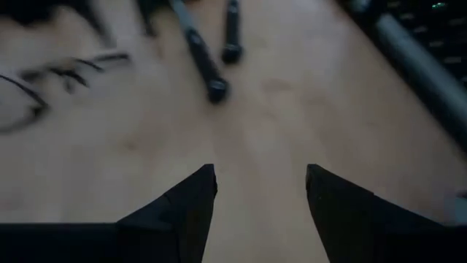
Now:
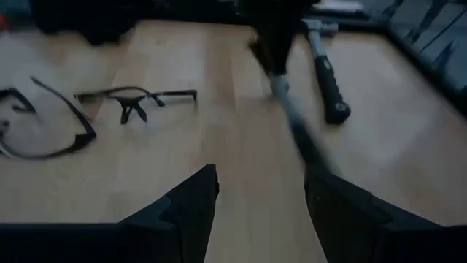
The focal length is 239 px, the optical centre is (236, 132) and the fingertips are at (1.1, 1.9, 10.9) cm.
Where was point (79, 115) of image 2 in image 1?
[29, 92]
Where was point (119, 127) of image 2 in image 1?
[66, 95]
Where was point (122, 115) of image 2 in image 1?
[65, 85]
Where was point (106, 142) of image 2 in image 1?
[58, 109]
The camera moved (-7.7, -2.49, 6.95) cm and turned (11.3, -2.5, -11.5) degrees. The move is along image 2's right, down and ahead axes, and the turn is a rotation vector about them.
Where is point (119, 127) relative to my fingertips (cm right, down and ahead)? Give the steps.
Same point in image 1: (66, 95)
Lens distortion: small
Corrected for the turn = (66, 95) rotated by (-11.3, 2.5, 11.5) degrees = (90, 112)
Shift in x = 90 − 119 = -29 px
Pixels from centre = 90 − 236 = -146 px
Depth = (focal length × move right − pixels from centre × move ahead) / shift = (239 × (-7.7) − (-146) × 6.95) / (-29) = (-1840.3 − (-1014.7)) / (-29) = -825.6 / (-29) = 28.5 cm
Right of the camera = (x − centre x) × depth / focal length = (119 − 236) × 28.5 / 239 = -14.0 cm
Down from the camera = (y − centre y) × depth / focal length = (127 − 132) × 28.5 / 239 = -0.6 cm
From the fingertips = (right, down, depth) − fingertips = (-14.0, -0.6, 28.5) − (1.1, 1.9, 10.9) = (-15.1, -2.5, 17.6) cm
Would the fingertips close on that exact spot? no
